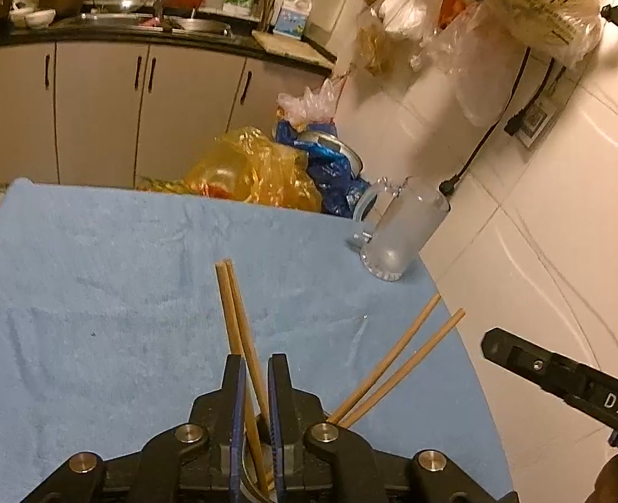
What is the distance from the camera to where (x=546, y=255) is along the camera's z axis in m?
0.503

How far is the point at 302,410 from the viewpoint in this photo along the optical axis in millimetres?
87

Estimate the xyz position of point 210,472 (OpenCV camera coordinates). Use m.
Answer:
(-0.020, 0.047, 0.061)

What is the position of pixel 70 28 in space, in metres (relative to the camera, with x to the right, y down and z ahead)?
(-0.812, -0.841, 0.835)

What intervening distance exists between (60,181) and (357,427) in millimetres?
1554

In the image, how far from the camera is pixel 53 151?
1.122m

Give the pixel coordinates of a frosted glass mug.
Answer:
(401,233)

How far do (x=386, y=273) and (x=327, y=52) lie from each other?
1.147 metres

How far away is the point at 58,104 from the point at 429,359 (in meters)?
1.444

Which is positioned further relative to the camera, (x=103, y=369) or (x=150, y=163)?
(x=150, y=163)

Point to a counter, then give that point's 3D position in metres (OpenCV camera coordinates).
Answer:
[92,36], at (-0.720, -0.790, 0.869)

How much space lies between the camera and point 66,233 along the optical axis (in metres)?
0.356

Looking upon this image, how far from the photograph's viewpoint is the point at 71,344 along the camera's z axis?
27.0cm

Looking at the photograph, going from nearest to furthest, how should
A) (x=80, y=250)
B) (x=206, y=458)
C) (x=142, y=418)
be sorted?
(x=206, y=458) → (x=142, y=418) → (x=80, y=250)

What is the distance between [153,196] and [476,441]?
1.892 feet

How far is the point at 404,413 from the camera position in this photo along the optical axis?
1.231 feet

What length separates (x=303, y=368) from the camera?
36.7 centimetres

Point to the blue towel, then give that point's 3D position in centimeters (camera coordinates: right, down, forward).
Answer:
(92, 323), at (-21.9, 7.1, 29.7)

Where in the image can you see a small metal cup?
(255, 494)

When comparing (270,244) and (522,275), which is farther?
(522,275)

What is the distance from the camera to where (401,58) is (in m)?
0.861
